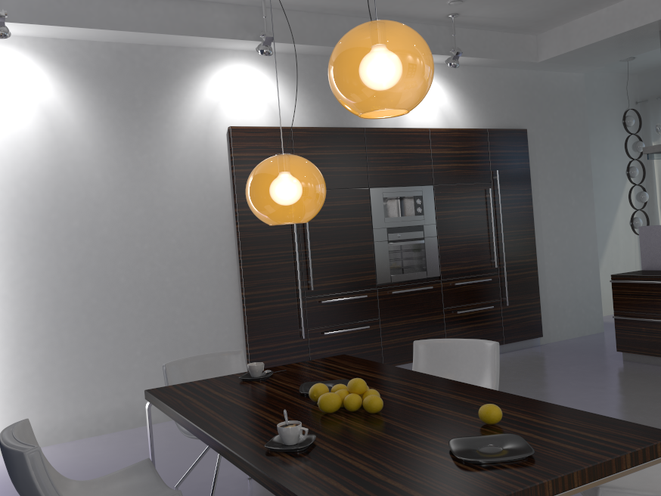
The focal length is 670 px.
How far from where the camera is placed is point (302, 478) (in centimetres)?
190

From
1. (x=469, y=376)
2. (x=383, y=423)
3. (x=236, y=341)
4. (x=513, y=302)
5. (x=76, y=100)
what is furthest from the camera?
(x=513, y=302)

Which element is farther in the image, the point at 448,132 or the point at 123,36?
the point at 448,132

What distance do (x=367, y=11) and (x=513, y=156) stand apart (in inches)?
97.7

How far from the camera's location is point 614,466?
1870 mm

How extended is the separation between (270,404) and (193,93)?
3796 millimetres

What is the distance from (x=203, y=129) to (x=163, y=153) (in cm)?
42

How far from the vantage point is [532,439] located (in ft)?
6.81

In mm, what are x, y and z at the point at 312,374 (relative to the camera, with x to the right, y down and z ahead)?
(-88, 625, 3316)

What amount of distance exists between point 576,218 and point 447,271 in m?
2.12

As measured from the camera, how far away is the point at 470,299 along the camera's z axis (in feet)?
23.7

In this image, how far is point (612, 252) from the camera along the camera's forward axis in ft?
31.8

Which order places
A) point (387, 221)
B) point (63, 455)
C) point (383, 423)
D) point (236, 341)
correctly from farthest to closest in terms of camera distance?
point (387, 221) → point (236, 341) → point (63, 455) → point (383, 423)

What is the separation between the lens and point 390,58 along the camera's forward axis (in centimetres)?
209

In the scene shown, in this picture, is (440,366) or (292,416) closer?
(292,416)

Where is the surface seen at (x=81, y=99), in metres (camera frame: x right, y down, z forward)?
(-2.01, -1.20, 5.41)

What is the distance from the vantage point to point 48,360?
5256mm

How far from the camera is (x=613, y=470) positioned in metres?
1.87

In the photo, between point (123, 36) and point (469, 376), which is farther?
point (123, 36)

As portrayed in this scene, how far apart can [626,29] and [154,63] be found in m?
4.46

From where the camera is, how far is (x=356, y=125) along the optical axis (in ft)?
21.8

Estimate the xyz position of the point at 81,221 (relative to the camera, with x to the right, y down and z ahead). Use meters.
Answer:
(-2.00, -0.22, 5.39)

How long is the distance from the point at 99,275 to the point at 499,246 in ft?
13.9
